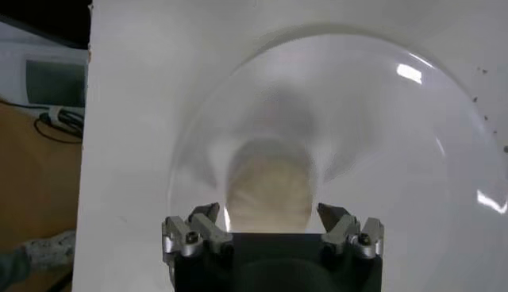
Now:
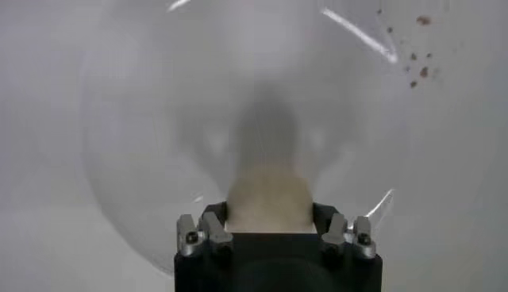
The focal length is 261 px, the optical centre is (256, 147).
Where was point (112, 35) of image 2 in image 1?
[214, 107]
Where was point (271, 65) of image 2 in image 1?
[361, 146]
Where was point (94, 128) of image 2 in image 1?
[184, 195]
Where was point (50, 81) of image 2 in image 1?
[145, 141]
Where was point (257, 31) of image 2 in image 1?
[352, 111]
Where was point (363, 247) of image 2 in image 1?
on the gripper
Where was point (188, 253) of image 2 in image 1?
on the gripper
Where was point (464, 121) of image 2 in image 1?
out of view
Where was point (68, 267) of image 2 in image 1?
out of view
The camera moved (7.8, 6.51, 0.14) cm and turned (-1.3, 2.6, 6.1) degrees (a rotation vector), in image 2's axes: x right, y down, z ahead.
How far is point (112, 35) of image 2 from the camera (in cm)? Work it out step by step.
In image 1: (214, 107)
Lens distortion: small
Without the rotation = (214, 107) rotated by (1.3, -2.6, -6.1) degrees = (197, 106)
Parallax in x = 197 − 112 = 85 px
Pixels from centre = 197 − 256 = -59 px
Depth = (focal length × move right − pixels from centre × move ahead) / parallax = (261 × 7.8 − (-59) × 0.14) / 85 = (2035.8 − (-8.26)) / 85 = 2044.06 / 85 = 24.0 cm
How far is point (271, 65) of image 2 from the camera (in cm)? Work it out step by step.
In image 1: (361, 146)
Lens distortion: small
Without the rotation = (361, 146) rotated by (1.3, -2.6, -6.1) degrees = (347, 130)
Parallax in x = 347 − 271 = 76 px
Pixels from centre = 347 − 256 = 91 px
Depth = (focal length × move right − pixels from centre × move ahead) / parallax = (261 × 7.8 − 91 × 0.14) / 76 = (2035.8 − 12.74) / 76 = 2023.06 / 76 = 26.6 cm
